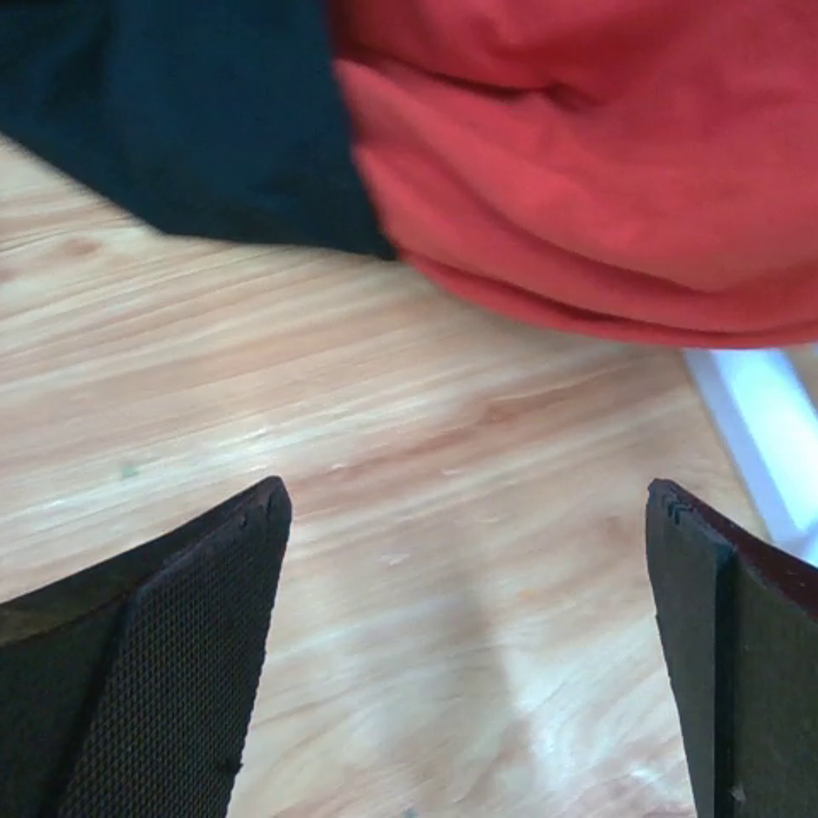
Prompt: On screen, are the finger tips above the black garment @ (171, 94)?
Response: no

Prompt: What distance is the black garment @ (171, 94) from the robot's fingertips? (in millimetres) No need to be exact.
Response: 173

